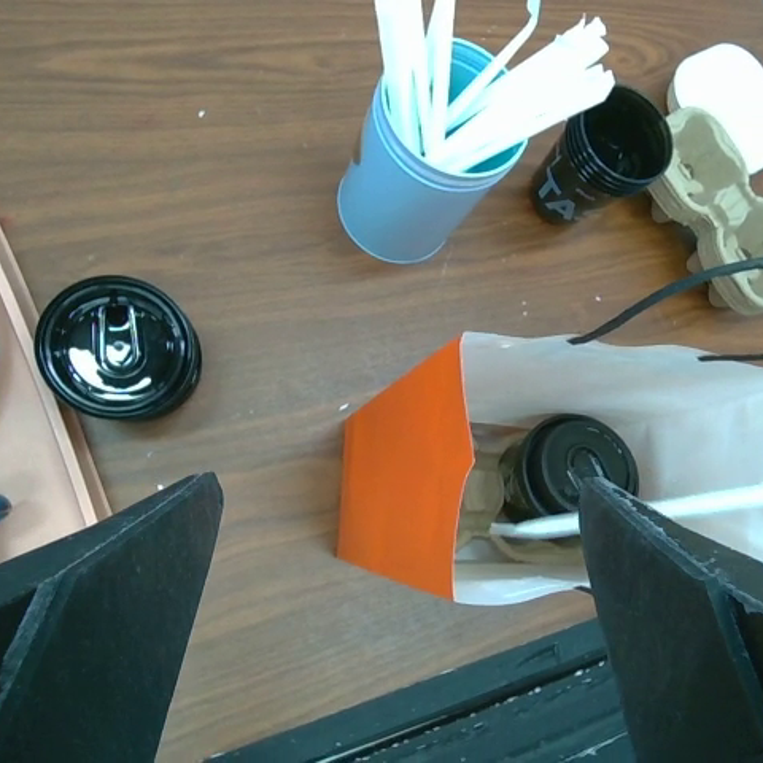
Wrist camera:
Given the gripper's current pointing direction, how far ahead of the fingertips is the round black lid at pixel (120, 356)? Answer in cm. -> 19.7 cm
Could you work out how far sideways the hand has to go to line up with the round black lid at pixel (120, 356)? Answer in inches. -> left 7.5 in
